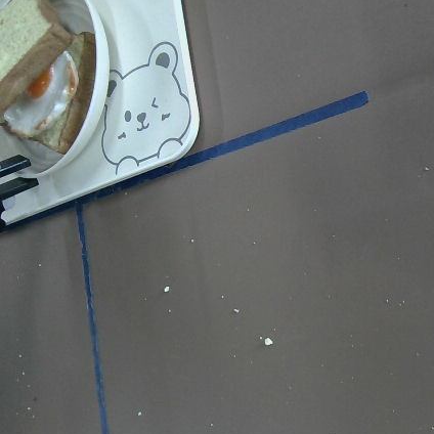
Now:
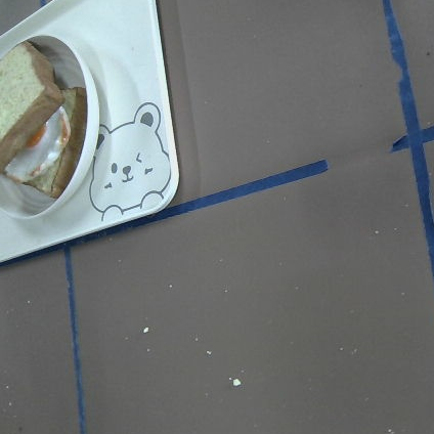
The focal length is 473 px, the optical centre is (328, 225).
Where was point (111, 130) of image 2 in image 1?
[123, 75]
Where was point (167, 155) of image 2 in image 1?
[186, 97]
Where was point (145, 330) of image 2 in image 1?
[166, 289]
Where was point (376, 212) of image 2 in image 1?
[426, 146]
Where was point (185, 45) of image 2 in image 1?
out of view
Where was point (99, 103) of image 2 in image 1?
[109, 47]
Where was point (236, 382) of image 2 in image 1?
[268, 341]
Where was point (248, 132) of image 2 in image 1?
[276, 66]
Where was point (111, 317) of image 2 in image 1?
[128, 278]
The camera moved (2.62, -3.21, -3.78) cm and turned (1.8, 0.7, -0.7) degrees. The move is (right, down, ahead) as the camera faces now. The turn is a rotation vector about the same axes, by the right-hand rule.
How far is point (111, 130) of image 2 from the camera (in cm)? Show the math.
In image 1: (123, 75)
Lens distortion: small
With the camera's turn undone = (123, 75) rotated by (-1.8, -0.7, 0.7) degrees = (120, 88)
Disparity in y = 88 - 130 = -42 px
Pixels from centre = 88 - 225 = -137 px
Depth = (focal length * move down - pixels from centre * move ahead) / disparity = (473 * (-3.21) - (-137) * (-3.78)) / (-42) = (-1518.33 - 517.86) / (-42) = -2036.19 / (-42) = 48.5 cm
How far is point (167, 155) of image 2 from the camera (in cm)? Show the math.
In image 1: (186, 97)
Lens distortion: small
With the camera's turn undone = (186, 97) rotated by (-1.8, -0.7, 0.7) degrees = (182, 111)
Disparity in y = 111 - 155 = -44 px
Pixels from centre = 111 - 225 = -114 px
Depth = (focal length * move down - pixels from centre * move ahead) / disparity = (473 * (-3.21) - (-114) * (-3.78)) / (-44) = (-1518.33 - 430.92) / (-44) = -1949.25 / (-44) = 44.3 cm
